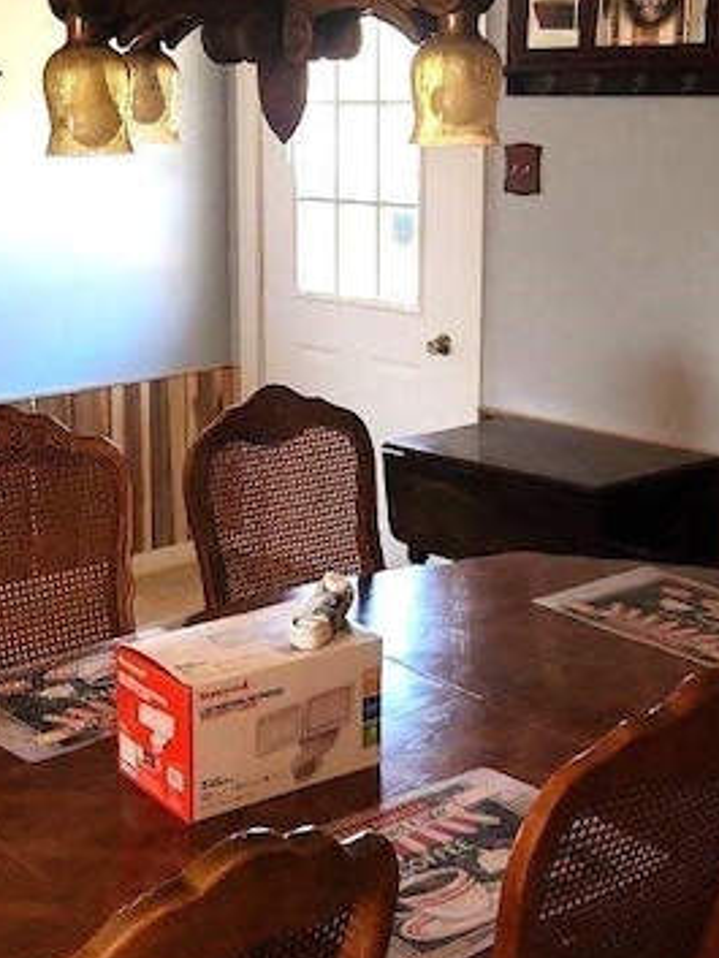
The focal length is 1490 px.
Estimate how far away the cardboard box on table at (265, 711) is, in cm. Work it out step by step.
Endpoints: (114, 711), (382, 711)
True size ≈ 33.0 cm
Apparent size = 382 - 114 = 268 px
Distance = focal length · true size / apparent size = 1490 · 33.0 / 268 = 183.5 cm
